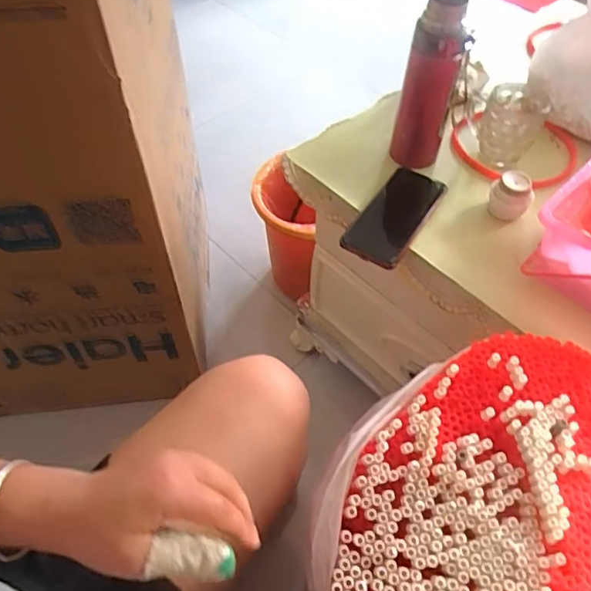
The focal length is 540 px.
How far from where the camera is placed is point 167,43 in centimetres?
82.9

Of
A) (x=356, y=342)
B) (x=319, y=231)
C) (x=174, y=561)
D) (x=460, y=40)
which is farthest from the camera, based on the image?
(x=356, y=342)

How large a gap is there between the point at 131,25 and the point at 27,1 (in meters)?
0.165

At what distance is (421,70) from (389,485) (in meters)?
0.465

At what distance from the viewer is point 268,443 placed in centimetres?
53.9

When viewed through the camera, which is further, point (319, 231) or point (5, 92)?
point (319, 231)

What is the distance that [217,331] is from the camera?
47.30 inches

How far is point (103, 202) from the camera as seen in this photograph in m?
0.660

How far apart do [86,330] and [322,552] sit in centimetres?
56.0

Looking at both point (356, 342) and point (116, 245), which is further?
point (356, 342)

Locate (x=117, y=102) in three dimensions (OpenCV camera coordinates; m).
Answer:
(-0.180, -0.197, 0.550)

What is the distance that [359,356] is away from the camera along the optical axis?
37.48 inches

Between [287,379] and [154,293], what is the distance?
0.324 metres

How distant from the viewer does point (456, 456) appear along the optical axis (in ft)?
1.484

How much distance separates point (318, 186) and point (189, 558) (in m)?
0.502

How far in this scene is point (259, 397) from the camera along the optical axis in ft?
1.780

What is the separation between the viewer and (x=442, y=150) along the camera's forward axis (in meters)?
0.748

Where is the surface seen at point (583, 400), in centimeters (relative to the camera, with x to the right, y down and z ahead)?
(27.4, 10.0, 50.6)

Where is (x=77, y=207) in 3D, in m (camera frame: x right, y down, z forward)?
(-0.264, -0.107, 0.662)

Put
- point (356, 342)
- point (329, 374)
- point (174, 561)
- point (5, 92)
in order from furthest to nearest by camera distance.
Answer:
point (329, 374)
point (356, 342)
point (5, 92)
point (174, 561)

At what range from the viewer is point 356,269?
834 millimetres

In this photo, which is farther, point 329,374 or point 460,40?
point 329,374

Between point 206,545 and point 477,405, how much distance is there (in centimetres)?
27.9
